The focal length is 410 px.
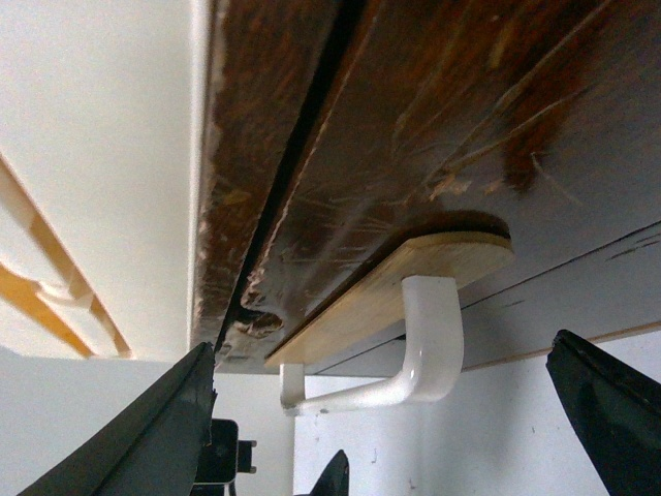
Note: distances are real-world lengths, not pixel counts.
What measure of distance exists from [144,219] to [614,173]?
100mm

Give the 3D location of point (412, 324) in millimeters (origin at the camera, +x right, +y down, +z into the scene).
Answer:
(20, 17, 99)

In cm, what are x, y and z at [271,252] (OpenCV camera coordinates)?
(-1.4, 0.0, 9.6)

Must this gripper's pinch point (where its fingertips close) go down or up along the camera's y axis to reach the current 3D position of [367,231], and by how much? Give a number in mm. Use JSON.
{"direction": "up", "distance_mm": 27}

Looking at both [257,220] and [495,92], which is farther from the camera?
[257,220]

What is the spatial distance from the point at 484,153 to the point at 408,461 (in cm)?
40.0

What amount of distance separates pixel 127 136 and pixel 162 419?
51 millimetres

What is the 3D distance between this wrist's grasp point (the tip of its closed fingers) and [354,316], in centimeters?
4.2

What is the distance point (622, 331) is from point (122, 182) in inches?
8.79

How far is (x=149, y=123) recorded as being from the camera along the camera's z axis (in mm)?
69

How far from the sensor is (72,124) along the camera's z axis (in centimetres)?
7.0

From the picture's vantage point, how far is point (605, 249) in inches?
4.08

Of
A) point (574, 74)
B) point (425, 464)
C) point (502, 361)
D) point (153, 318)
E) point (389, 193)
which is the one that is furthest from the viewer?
point (425, 464)

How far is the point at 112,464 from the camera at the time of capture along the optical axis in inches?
2.50

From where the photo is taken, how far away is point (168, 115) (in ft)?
0.22

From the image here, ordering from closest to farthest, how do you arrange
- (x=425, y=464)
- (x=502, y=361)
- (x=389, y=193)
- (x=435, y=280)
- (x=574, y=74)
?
(x=574, y=74), (x=389, y=193), (x=435, y=280), (x=502, y=361), (x=425, y=464)

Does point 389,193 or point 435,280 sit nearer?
point 389,193

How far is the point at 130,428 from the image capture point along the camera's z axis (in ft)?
0.23

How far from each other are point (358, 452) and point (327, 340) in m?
0.38

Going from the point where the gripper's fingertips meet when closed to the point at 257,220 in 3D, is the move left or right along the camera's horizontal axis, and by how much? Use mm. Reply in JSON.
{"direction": "left", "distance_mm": 23}

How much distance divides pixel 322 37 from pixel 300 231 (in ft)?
0.14

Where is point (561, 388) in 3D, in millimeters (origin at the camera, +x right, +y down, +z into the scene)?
(54, 32, 96)

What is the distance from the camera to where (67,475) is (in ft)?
0.20

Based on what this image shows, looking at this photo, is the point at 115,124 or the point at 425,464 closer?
the point at 115,124

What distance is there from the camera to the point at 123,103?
65mm

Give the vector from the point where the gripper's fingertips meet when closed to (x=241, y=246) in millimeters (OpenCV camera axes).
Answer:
(-29, -24, -4)

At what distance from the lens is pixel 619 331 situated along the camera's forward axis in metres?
0.20
